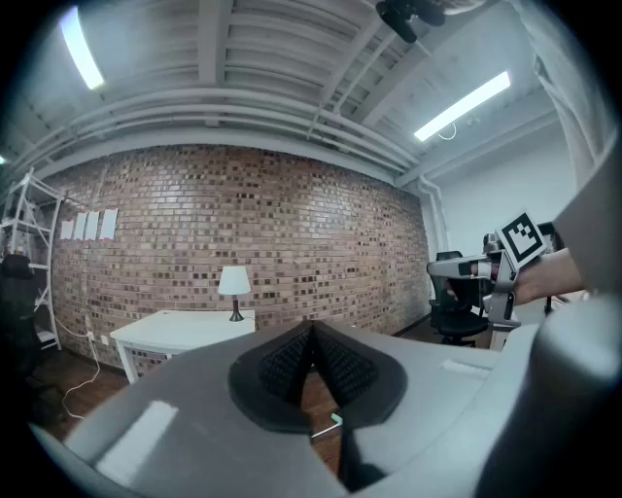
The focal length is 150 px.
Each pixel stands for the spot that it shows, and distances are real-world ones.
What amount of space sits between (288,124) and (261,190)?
82.1 cm

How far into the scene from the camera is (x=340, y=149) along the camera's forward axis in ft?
5.85

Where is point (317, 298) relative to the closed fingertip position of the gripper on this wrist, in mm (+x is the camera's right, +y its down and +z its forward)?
(63, 431, 1283)

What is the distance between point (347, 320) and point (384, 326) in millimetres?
657

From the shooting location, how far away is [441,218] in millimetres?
2026

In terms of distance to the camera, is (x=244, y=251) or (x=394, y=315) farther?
(x=394, y=315)

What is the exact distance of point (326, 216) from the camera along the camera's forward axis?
1.56 m

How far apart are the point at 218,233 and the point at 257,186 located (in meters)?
0.58

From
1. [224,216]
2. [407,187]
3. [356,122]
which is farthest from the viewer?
[407,187]

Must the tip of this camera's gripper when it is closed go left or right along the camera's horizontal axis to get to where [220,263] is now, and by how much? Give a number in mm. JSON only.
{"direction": "left", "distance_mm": 760}

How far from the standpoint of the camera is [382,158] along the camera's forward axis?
1935 millimetres

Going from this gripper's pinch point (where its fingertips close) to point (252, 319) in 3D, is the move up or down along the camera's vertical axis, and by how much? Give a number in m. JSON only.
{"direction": "down", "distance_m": 0.431}

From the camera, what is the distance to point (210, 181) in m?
1.15

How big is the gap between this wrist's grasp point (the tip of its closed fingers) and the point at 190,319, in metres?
1.15

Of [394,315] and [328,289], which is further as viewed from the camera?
[394,315]

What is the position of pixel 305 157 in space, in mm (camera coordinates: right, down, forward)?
(-53, -1101, 1584)

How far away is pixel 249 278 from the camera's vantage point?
1.18 meters

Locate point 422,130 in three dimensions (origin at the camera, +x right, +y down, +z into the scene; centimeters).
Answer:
(152.5, -160.8, 136.8)

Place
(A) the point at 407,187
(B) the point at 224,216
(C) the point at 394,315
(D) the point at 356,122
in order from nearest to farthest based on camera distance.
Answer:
(B) the point at 224,216
(D) the point at 356,122
(C) the point at 394,315
(A) the point at 407,187

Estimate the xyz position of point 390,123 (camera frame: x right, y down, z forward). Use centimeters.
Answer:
(105.2, -165.5, 142.4)

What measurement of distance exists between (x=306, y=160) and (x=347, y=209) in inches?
30.33

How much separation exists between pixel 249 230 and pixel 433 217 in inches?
111.66

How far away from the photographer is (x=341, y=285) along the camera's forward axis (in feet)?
4.98

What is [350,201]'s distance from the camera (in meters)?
1.73

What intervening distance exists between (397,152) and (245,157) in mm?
2063

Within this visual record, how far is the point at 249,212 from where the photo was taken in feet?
4.13
